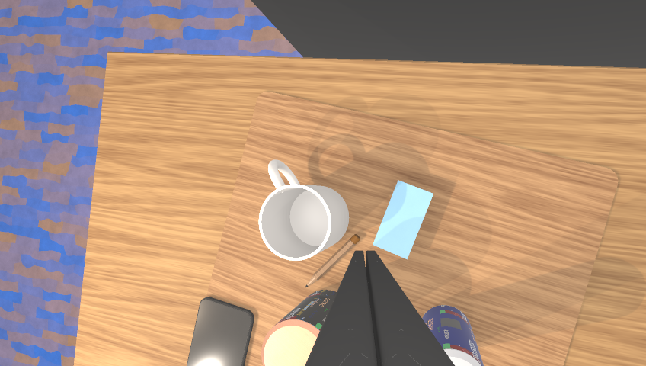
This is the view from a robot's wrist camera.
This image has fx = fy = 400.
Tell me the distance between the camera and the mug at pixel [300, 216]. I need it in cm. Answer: Approx. 47.5 centimeters
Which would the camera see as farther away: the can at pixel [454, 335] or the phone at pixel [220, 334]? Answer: The phone
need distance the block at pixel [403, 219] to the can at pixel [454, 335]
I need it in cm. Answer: Approx. 12.7 centimeters
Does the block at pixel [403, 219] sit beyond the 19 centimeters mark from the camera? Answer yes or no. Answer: Yes
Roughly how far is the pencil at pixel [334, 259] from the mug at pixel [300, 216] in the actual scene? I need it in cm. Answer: Approx. 6.4 centimeters
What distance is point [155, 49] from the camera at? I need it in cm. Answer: Approx. 161.1 centimeters
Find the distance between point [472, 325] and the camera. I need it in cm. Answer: Approx. 42.7 centimeters
